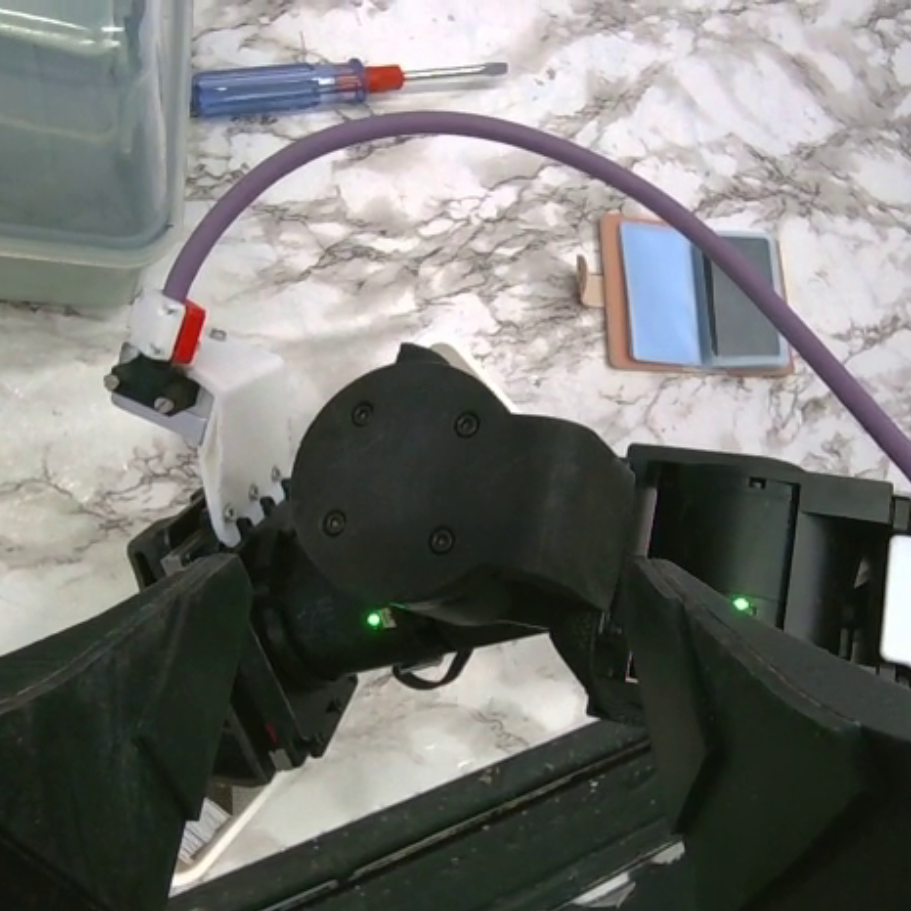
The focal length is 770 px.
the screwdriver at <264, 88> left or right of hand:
Left
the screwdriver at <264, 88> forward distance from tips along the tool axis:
34 centimetres
